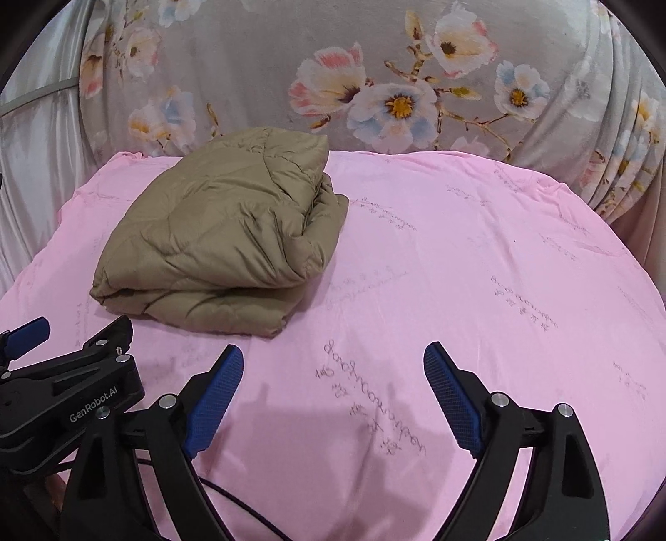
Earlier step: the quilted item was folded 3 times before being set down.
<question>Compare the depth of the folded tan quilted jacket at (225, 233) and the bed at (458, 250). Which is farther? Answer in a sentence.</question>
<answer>I think the bed.</answer>
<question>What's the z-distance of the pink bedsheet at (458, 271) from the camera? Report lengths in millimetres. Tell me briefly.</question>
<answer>283 millimeters.</answer>
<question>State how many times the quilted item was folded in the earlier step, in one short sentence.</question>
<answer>The quilted item was folded 3 times.</answer>
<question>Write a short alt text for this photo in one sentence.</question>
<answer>A folded olive-tan quilted item lies on a pink sheet in front of a floral curtain, with black gripper arms in the foreground.</answer>
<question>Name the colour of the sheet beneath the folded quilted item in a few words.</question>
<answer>Light pink</answer>
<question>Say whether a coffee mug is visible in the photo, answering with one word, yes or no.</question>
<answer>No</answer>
